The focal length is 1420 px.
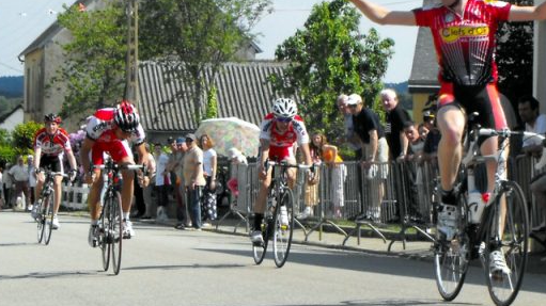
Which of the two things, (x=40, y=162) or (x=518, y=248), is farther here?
(x=40, y=162)

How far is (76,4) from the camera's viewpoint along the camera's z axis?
7622 cm

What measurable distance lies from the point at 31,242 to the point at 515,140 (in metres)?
7.43

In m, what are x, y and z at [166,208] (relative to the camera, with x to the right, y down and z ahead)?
(-2.43, 1.26, 32.27)

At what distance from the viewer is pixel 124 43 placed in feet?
240

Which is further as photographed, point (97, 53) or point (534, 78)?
point (97, 53)

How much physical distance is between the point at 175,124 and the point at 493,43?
6883cm

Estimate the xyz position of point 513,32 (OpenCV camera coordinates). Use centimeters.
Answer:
(512, -257, 3015)

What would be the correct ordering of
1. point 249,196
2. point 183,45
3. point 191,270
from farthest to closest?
1. point 183,45
2. point 249,196
3. point 191,270

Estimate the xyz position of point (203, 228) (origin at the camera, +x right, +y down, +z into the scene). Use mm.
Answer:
(-1338, 1461, 27361)

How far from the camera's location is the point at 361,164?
19.9m

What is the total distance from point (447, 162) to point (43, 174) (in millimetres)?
11854

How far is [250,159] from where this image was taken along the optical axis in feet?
116

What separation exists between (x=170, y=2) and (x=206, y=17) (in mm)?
2086

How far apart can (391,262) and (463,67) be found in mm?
6161

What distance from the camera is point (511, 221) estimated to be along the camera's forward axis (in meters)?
9.32

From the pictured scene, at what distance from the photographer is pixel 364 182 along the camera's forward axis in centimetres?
1989

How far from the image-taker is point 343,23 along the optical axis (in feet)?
208

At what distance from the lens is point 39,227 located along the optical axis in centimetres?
1992

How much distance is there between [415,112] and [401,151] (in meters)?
23.3

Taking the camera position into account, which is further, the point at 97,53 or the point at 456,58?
the point at 97,53

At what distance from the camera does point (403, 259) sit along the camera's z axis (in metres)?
16.5

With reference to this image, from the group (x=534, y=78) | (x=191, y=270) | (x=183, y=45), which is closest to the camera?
(x=191, y=270)
